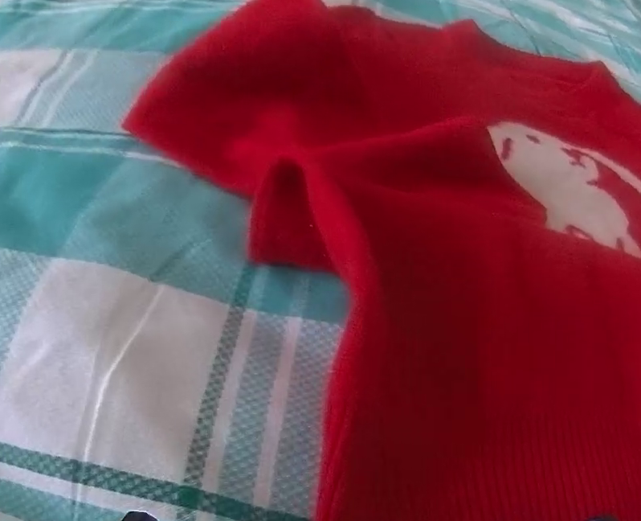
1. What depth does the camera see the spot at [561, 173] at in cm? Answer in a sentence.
I'd say 29.3 centimeters.
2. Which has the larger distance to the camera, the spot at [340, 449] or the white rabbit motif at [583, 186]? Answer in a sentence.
I think the white rabbit motif at [583, 186].
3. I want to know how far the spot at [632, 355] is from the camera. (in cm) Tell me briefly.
18.2 centimeters from the camera.
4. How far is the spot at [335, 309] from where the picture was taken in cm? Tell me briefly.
Estimated at 19.3 centimeters.
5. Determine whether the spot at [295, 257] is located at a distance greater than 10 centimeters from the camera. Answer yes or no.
yes
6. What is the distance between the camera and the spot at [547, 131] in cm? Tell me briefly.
About 32.6 centimeters.
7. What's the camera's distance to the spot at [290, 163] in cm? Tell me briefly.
18.5 centimeters or so.
